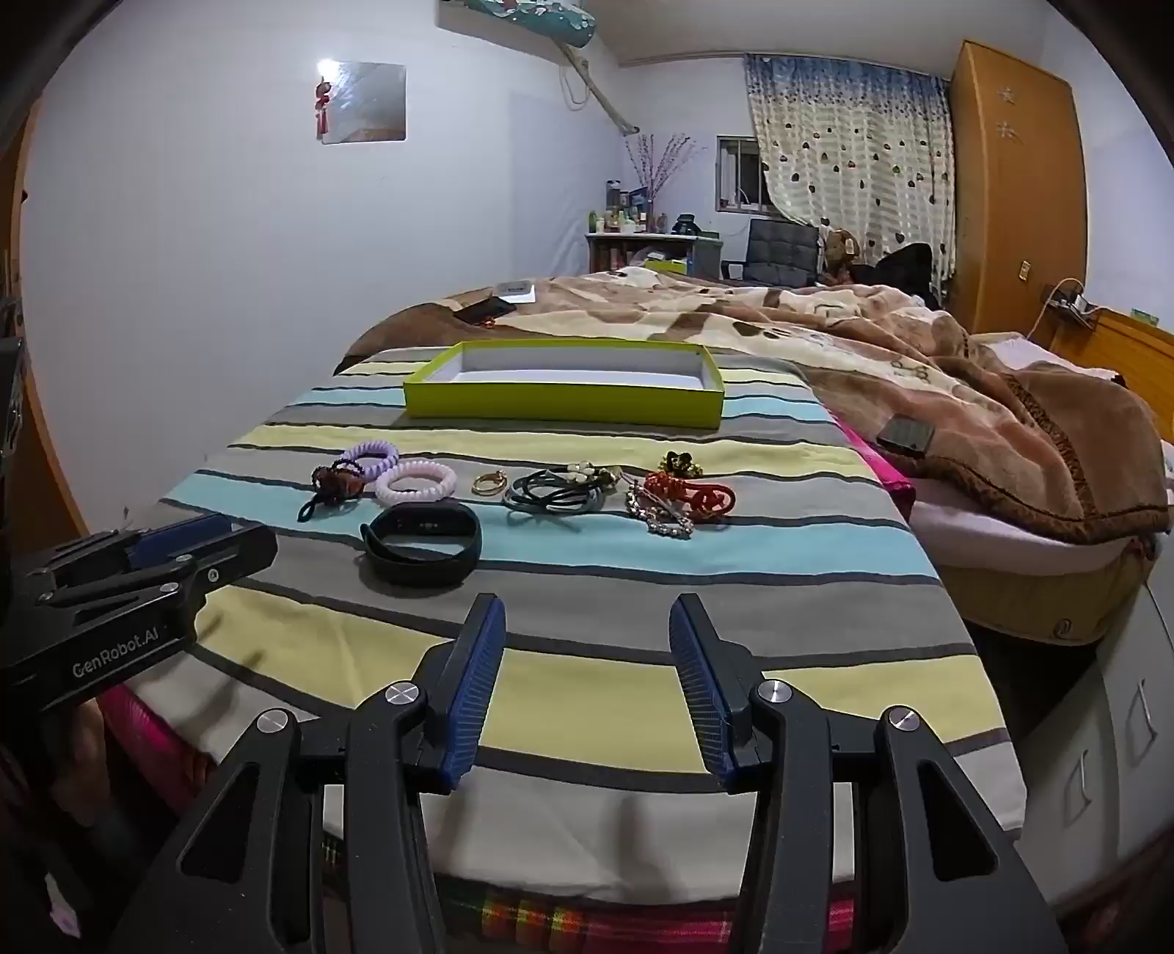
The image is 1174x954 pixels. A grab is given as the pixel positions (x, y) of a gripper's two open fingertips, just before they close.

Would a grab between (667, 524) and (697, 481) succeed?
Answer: Yes

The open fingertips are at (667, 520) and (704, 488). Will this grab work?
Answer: Yes

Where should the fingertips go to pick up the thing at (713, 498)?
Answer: [[666, 526], [690, 476]]

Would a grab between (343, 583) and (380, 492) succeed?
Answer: No

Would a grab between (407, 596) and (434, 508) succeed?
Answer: Yes

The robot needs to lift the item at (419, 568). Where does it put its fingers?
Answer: [[352, 544], [497, 555]]

